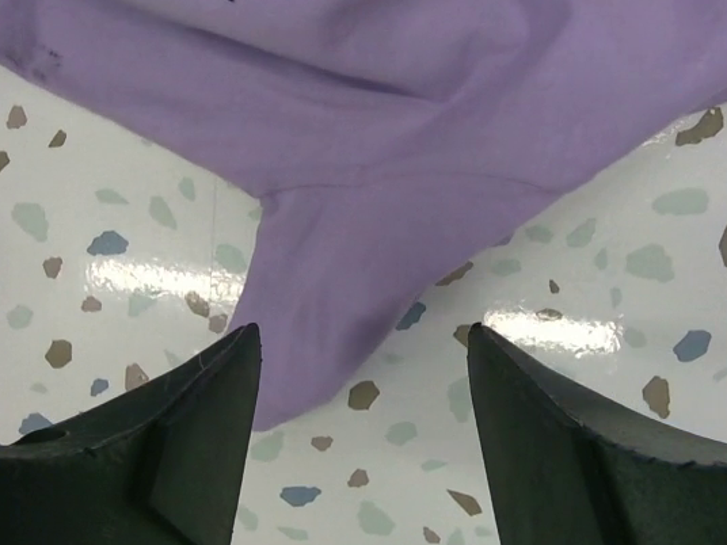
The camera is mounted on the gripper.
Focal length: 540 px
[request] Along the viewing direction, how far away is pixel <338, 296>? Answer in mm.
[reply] Pixel <338, 296> sits about 211 millimetres away.
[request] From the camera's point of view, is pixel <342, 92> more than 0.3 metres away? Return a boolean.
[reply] False
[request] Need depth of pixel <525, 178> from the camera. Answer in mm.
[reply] Depth: 177 millimetres.
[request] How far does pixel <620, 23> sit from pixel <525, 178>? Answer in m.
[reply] Best guess: 0.060 metres.
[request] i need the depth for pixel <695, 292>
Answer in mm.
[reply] That's 214 millimetres.
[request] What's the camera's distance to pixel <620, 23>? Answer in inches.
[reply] It's about 6.9 inches away.
